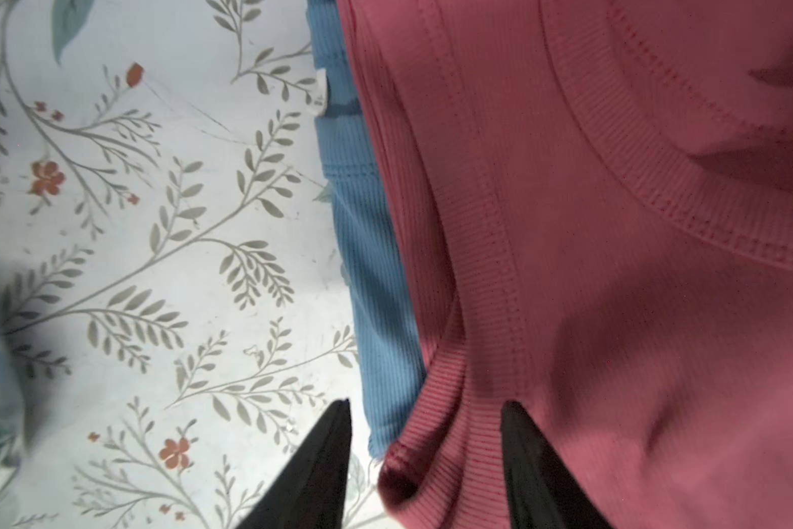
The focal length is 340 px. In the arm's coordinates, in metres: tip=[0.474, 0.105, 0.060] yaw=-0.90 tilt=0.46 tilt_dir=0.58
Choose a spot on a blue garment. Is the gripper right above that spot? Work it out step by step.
Blue garment: at (392, 365)
Where the gripper would land: (430, 389)
Offset right in the picture ~ -0.013 m
Offset up in the picture ~ 0.005 m
Picture right, in the arm's axes = (cos(yaw), sin(yaw)) = (cos(-0.90), sin(-0.90)) = (0.622, -0.783)
Picture up, in the arm's axes = (-sin(yaw), cos(yaw)) = (0.783, 0.622)
Move = offset right * picture right + offset up * picture up = -0.013 * (0.622, -0.783) + 0.005 * (0.783, 0.622) = (-0.004, 0.013) m
Target = tip + move = (0.474, 0.105) + (-0.004, 0.013) = (0.470, 0.118) m
Distance to move = sqrt((-0.004)**2 + 0.013**2) = 0.014 m
Lined up (within 0.02 m)? 0.014 < 0.02, so yes
